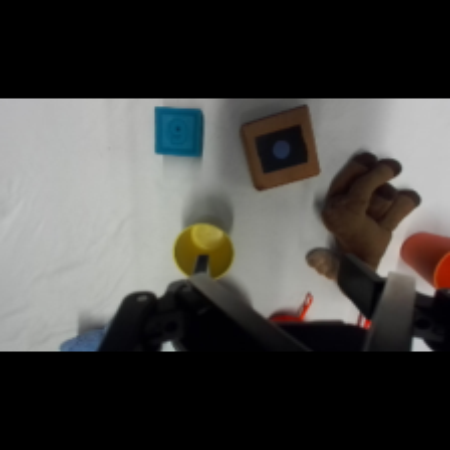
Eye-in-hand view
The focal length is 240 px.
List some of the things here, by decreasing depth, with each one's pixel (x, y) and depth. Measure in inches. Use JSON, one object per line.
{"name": "red plastic object", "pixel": [278, 318], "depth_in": 16.4}
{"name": "orange cup", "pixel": [428, 254], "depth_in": 13.3}
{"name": "brown wooden box", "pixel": [262, 181], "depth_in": 12.8}
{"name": "brown glove", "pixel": [362, 211], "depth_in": 12.6}
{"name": "blue square block", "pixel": [179, 131], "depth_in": 11.8}

